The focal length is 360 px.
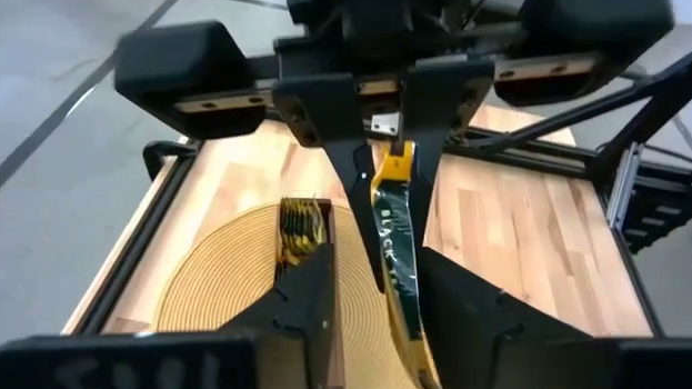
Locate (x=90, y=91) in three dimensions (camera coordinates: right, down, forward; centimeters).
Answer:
(-130.9, -52.7, 183.6)

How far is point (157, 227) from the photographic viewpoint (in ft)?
1.660

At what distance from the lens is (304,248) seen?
44.4cm

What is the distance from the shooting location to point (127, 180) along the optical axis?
1.534 m

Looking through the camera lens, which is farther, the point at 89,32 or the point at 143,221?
the point at 89,32

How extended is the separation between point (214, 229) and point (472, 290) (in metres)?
0.491

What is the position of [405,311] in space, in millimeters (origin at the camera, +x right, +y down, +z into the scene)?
(15, 30, 92)

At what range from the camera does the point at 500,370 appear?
0.196 feet

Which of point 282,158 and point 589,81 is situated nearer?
point 589,81

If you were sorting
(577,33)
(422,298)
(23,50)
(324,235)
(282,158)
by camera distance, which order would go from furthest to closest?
1. (23,50)
2. (282,158)
3. (324,235)
4. (577,33)
5. (422,298)

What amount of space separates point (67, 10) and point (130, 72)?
2894mm

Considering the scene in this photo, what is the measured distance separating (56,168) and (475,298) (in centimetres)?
193.5

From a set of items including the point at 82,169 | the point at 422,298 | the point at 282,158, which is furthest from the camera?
the point at 82,169

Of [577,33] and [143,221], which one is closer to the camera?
[577,33]

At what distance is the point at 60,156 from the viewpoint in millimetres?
1569

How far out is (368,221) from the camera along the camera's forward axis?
0.127 meters

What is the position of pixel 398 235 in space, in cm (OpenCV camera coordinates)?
(1.5, 1.2, 10.4)

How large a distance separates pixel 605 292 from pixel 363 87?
1.938 ft

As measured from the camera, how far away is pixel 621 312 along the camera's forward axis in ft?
1.719

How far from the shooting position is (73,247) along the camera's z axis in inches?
52.16

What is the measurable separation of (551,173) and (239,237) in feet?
1.915

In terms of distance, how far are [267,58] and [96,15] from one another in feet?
9.217

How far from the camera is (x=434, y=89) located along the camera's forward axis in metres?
0.122
